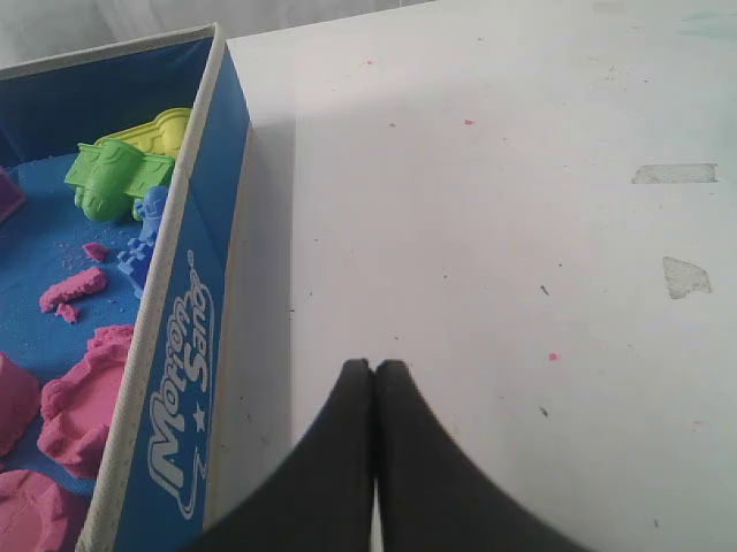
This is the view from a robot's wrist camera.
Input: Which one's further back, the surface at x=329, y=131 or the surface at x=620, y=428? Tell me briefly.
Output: The surface at x=329, y=131 lies farther out.
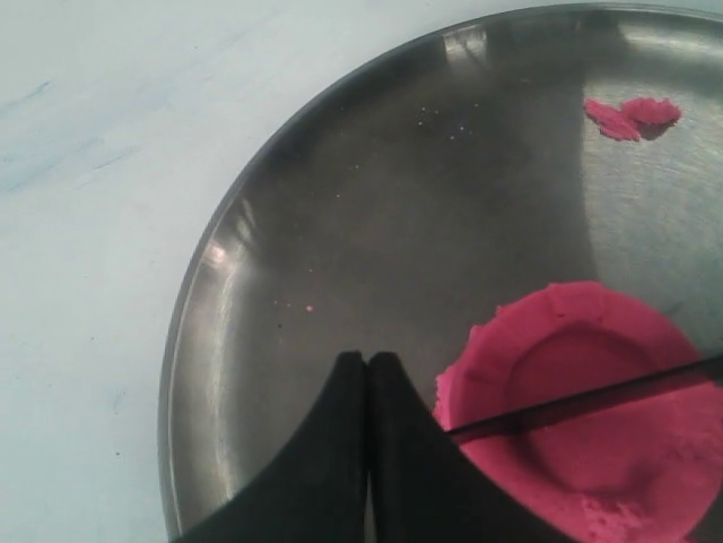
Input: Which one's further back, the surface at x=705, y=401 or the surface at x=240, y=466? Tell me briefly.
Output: The surface at x=240, y=466 lies farther out.
